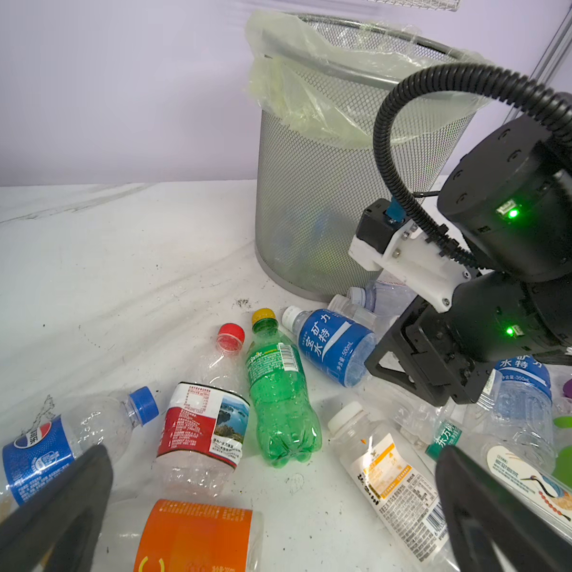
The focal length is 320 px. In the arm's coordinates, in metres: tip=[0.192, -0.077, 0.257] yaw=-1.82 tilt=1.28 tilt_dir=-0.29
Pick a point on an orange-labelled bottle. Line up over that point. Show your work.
Orange-labelled bottle: at (196, 537)
Spot straight below the gripper: below the picture
Error right in the picture ≈ -0.029 m
Error up in the picture ≈ 0.016 m
Picture right, in the arm's axes = (cos(yaw), sin(yaw)) = (cos(-1.82), sin(-1.82)) = (-0.247, -0.969)
Picture up, in the arm's axes = (-sin(yaw), cos(yaw)) = (0.969, -0.247)
Move = error right × picture right + error up × picture up = -0.029 × (-0.247, -0.969) + 0.016 × (0.969, -0.247) = (0.023, 0.024) m
Target = tip + move = (0.192, -0.077) + (0.023, 0.024) = (0.215, -0.053) m
Length of the move = √(0.023² + 0.024²) = 0.033 m
Lined up already (within 0.02 m)? 0.033 ≥ 0.02, so no
